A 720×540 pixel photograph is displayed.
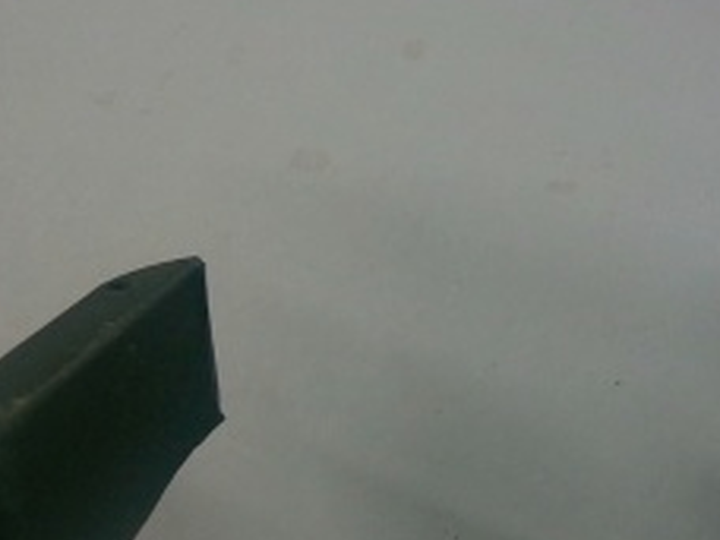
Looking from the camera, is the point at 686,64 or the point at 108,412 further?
the point at 686,64

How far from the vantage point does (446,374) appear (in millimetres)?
128

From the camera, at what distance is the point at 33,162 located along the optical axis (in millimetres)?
179

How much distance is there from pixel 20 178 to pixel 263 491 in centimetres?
10.2

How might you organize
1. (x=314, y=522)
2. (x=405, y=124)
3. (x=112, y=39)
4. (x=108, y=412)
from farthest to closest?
1. (x=112, y=39)
2. (x=405, y=124)
3. (x=314, y=522)
4. (x=108, y=412)

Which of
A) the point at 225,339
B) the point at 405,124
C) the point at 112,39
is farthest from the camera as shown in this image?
the point at 112,39

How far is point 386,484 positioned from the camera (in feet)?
0.39

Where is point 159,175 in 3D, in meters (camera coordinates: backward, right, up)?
(-0.169, -0.046, 0.022)

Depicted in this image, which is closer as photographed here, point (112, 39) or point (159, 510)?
point (159, 510)

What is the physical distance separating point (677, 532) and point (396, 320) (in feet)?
0.20

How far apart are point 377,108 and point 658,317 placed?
84 millimetres

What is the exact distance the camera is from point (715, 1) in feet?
0.55

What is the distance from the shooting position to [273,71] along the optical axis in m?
0.18

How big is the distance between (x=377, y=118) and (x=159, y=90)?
0.06 metres

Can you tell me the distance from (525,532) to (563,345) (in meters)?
0.03

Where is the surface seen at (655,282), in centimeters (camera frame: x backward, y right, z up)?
(-12.9, 5.8, -0.3)

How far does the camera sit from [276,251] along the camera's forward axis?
151 millimetres

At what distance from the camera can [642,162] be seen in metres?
0.14

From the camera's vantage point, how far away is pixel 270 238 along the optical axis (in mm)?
153

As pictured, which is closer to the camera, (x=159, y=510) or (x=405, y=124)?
(x=159, y=510)

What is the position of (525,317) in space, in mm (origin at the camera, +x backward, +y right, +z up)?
(-131, 32, -9)

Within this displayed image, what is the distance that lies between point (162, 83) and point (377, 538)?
0.13 m

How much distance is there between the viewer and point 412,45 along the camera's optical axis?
17.8cm
